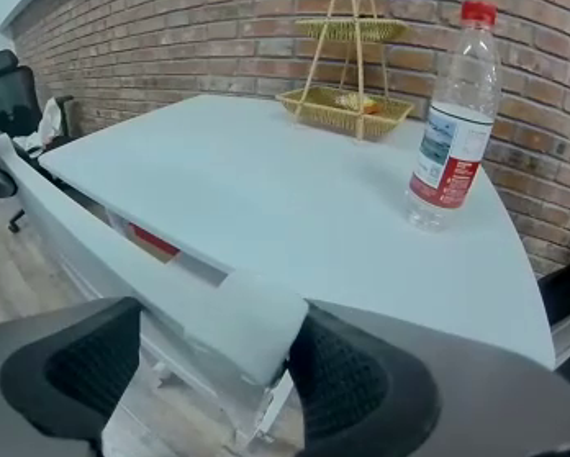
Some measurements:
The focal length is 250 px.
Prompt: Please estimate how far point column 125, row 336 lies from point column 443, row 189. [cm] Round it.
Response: 28 cm

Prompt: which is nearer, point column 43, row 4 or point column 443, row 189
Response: point column 443, row 189

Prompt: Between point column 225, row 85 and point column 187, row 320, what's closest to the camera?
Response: point column 187, row 320

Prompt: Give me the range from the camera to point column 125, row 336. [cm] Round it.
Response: 8 cm

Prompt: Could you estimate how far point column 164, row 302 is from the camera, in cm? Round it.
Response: 9 cm

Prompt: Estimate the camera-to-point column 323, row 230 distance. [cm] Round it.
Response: 27 cm

